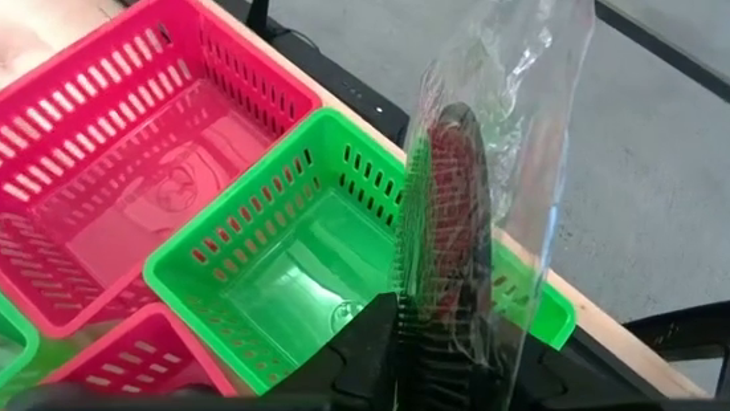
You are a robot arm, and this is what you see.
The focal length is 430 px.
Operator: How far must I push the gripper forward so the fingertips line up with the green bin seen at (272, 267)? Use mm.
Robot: 118 millimetres
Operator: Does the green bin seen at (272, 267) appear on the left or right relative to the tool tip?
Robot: left
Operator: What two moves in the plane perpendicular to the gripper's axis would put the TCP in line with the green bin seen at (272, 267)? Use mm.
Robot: left: 72 millimetres; down: 43 millimetres
